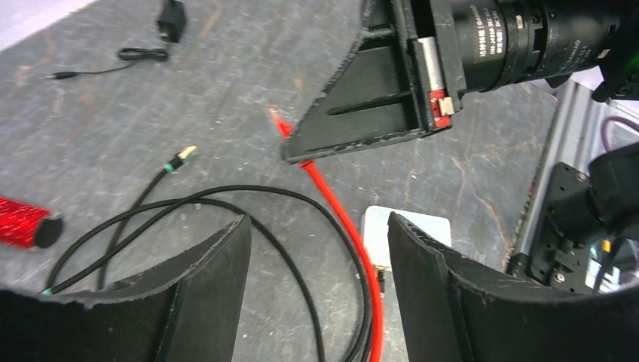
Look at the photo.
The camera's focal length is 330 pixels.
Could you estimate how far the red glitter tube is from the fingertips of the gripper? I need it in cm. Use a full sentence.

The Euclidean distance from the gripper fingertips to the red glitter tube is 32.2 cm.

